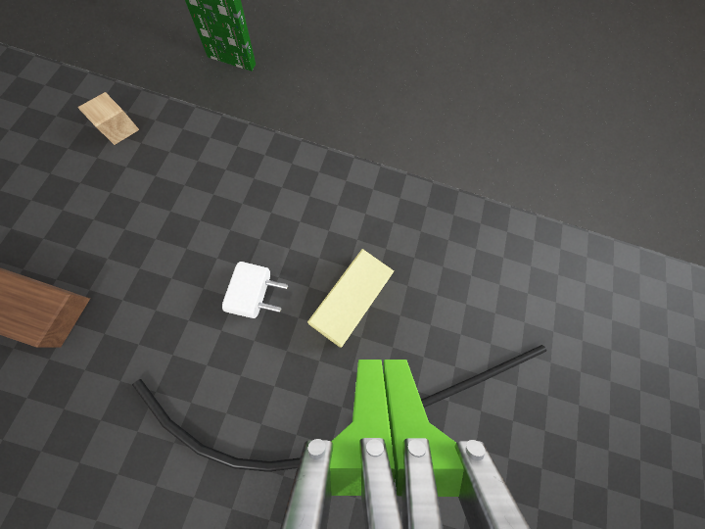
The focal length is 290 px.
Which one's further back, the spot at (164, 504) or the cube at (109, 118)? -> The cube at (109, 118) is more distant.
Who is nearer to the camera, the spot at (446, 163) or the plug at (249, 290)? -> The nearer one is the plug at (249, 290).
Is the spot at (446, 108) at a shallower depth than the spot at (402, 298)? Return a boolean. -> false
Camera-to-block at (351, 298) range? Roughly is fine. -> 22 centimeters from the camera.
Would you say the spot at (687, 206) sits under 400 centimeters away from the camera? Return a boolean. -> true
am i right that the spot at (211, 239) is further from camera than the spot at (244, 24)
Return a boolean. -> false
